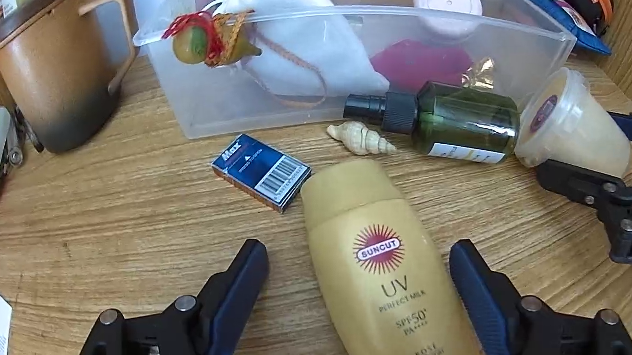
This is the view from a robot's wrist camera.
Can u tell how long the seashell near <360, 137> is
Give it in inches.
1.3 inches
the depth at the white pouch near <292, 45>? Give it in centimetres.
12.8 centimetres
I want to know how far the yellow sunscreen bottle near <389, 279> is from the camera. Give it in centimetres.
9.6 centimetres
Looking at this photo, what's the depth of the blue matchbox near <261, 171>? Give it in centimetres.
14.0 centimetres
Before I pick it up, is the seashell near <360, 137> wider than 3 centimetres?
no
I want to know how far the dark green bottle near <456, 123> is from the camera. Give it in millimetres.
143 millimetres
